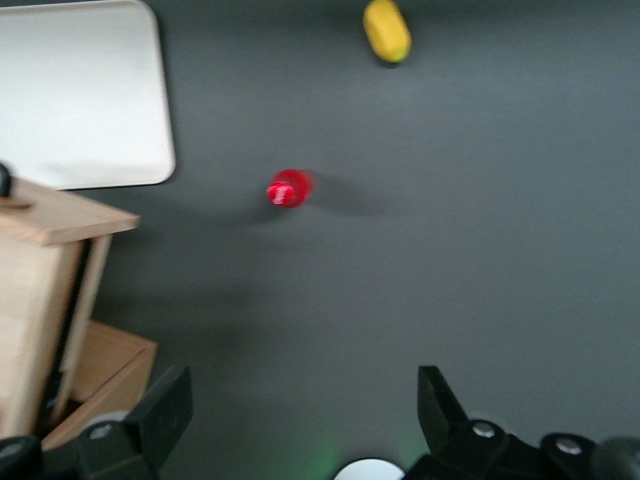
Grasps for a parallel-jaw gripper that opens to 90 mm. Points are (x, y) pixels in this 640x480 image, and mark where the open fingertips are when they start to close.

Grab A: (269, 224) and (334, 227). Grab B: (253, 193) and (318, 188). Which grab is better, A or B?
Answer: B

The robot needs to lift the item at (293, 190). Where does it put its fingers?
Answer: [[277, 217], [297, 165]]

